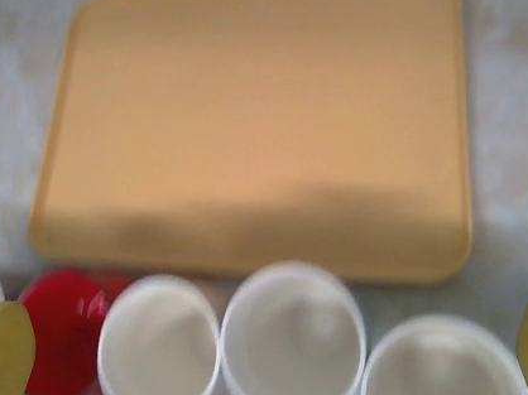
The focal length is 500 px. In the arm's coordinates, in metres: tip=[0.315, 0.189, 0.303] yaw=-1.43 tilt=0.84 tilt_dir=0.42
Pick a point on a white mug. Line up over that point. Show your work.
White mug: pixel (293, 332)
Spot straight below the gripper: (394, 320)
Offset right in the picture ≈ -0.073 m
Offset up in the picture ≈ -0.008 m
Picture right, in the arm's axes = (cos(yaw), sin(yaw)) = (cos(-1.43), sin(-1.43)) = (0.140, -0.990)
Picture up, in the arm's axes = (-sin(yaw), cos(yaw)) = (0.990, 0.140)
Move = offset right · picture right + offset up · picture up = -0.073 · (0.140, -0.990) + (-0.008) · (0.990, 0.140) = (-0.018, 0.071) m
Target = tip + move = (0.315, 0.189) + (-0.018, 0.071) = (0.297, 0.260) m
Length of the move = √((-0.018)² + 0.071²) = 0.073 m
Already lined up (within 0.02 m)? 0.073 ≥ 0.02, so no
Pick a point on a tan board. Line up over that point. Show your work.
Tan board: pixel (252, 121)
Spot straight below the gripper: (394, 320)
Offset right in the picture ≈ -0.106 m
Offset up in the picture ≈ 0.164 m
Picture right, in the arm's axes = (cos(yaw), sin(yaw)) = (cos(-1.43), sin(-1.43)) = (0.140, -0.990)
Picture up, in the arm's axes = (-sin(yaw), cos(yaw)) = (0.990, 0.140)
Move = offset right · picture right + offset up · picture up = -0.106 · (0.140, -0.990) + 0.164 · (0.990, 0.140) = (0.148, 0.128) m
Target = tip + move = (0.315, 0.189) + (0.148, 0.128) = (0.463, 0.317) m
Length of the move = √(0.148² + 0.128²) = 0.196 m
Already lined up (within 0.02 m)? 0.196 ≥ 0.02, so no
